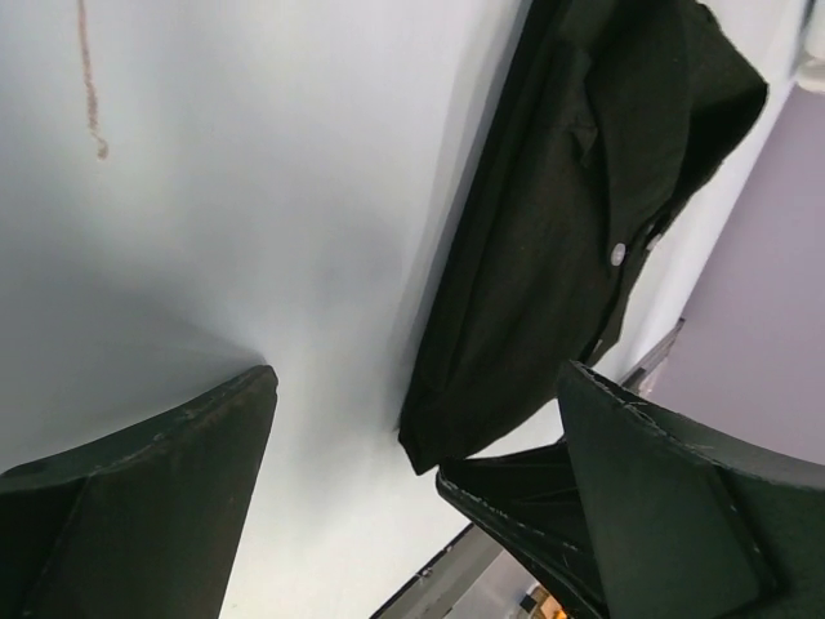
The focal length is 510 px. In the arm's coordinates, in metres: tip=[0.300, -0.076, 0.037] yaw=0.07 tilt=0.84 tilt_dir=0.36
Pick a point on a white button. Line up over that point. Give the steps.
White button: at (620, 250)
Spot straight below the gripper: (342, 322)
Offset right in the picture ≈ 0.155 m
Offset up in the picture ≈ -0.031 m, ignoring height (the point only appears above the landing spot because of the viewpoint)
Picture right, in the arm's axes = (cos(yaw), sin(yaw)) = (cos(0.07), sin(0.07)) = (0.998, 0.070)
Picture up, in the arm's axes = (-sin(yaw), cos(yaw)) = (-0.070, 0.998)
Move = offset right · picture right + offset up · picture up = 0.155 · (0.998, 0.070) + (-0.031) · (-0.070, 0.998) = (0.157, -0.020) m
Target = tip + move = (0.300, -0.076) + (0.157, -0.020) = (0.457, -0.096) m
Length of the move = √(0.157² + (-0.020)²) = 0.158 m
Already lined up (within 0.02 m)? 0.158 ≥ 0.02, so no
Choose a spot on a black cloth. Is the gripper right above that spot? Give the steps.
Black cloth: at (628, 97)
Spot straight below the gripper: (342, 322)
Offset right in the picture ≈ 0.134 m
Offset up in the picture ≈ 0.047 m
Picture right, in the arm's axes = (cos(yaw), sin(yaw)) = (cos(0.07), sin(0.07)) = (0.998, 0.070)
Picture up, in the arm's axes = (-sin(yaw), cos(yaw)) = (-0.070, 0.998)
Move = offset right · picture right + offset up · picture up = 0.134 · (0.998, 0.070) + 0.047 · (-0.070, 0.998) = (0.130, 0.056) m
Target = tip + move = (0.300, -0.076) + (0.130, 0.056) = (0.430, -0.020) m
Length of the move = √(0.130² + 0.056²) = 0.142 m
Lined up (within 0.02 m)? 0.142 ≥ 0.02, so no
